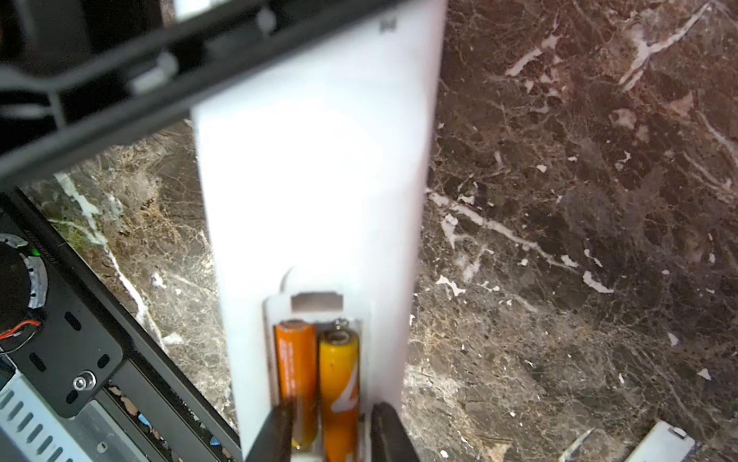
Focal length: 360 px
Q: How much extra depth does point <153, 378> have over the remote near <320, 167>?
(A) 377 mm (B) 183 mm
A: B
